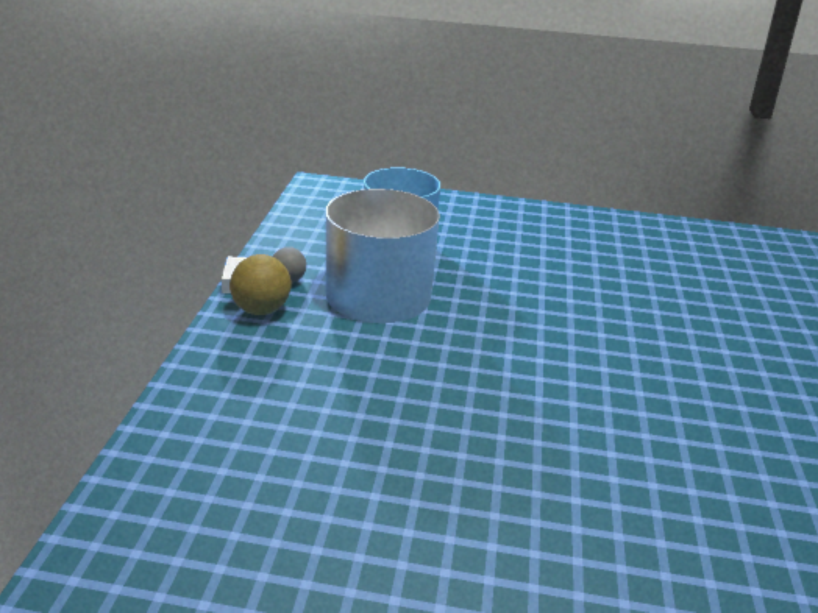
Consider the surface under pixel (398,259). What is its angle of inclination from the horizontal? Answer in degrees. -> 90
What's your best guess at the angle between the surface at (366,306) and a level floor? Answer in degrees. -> 88
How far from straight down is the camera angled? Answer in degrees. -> 58
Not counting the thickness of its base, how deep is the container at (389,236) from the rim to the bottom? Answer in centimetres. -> 10.4
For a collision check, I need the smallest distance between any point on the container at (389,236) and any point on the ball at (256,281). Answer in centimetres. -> 4.3
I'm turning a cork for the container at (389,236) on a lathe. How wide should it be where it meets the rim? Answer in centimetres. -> 12.4
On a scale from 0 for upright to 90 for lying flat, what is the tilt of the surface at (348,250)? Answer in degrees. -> 0
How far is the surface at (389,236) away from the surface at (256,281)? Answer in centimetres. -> 19.4
